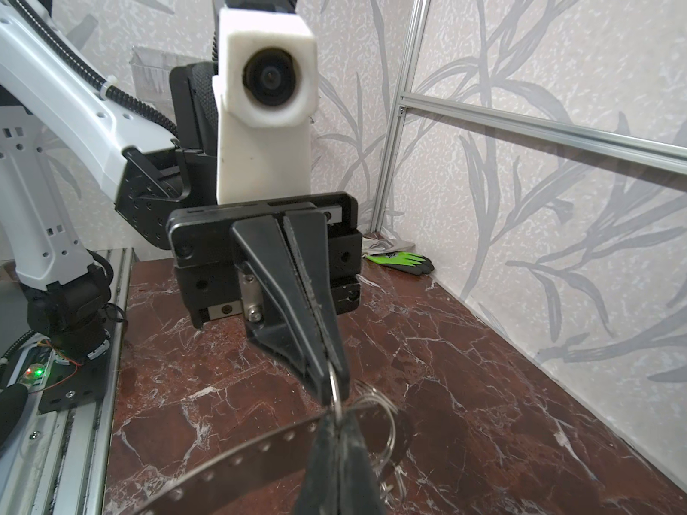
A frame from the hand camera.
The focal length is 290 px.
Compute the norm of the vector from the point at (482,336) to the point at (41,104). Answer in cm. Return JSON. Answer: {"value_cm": 73.3}
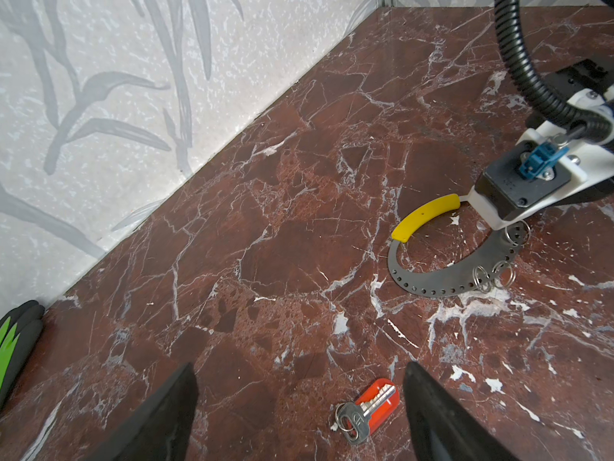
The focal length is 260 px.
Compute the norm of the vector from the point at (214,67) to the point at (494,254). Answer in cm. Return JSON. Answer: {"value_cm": 49.4}
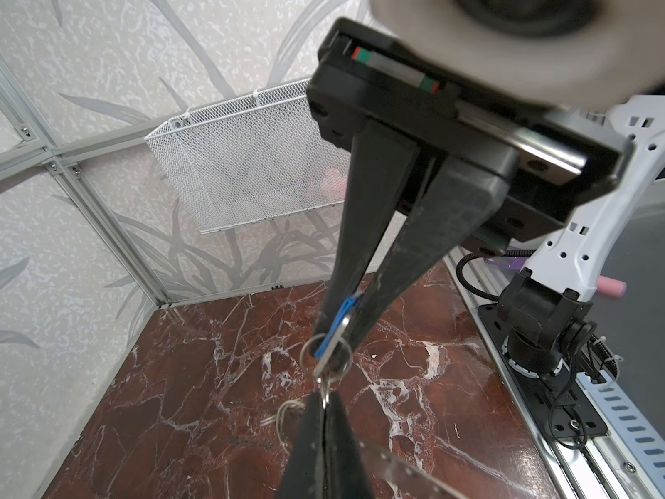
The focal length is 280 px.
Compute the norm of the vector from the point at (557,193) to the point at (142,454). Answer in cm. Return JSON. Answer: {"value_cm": 59.7}
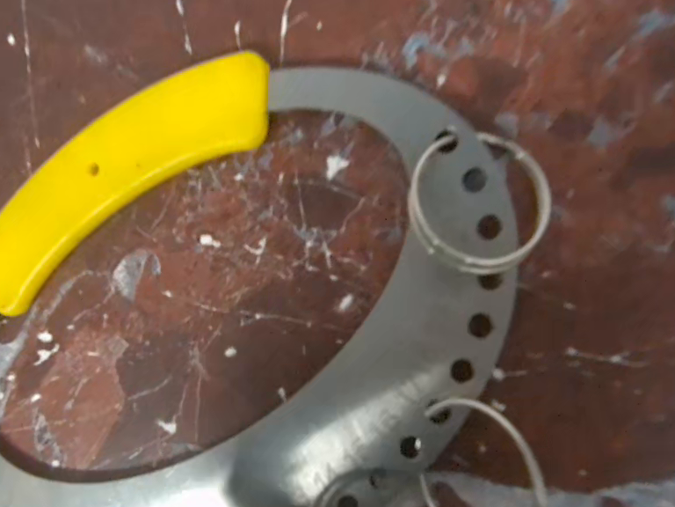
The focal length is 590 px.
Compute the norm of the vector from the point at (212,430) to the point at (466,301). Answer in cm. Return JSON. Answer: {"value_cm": 5.7}
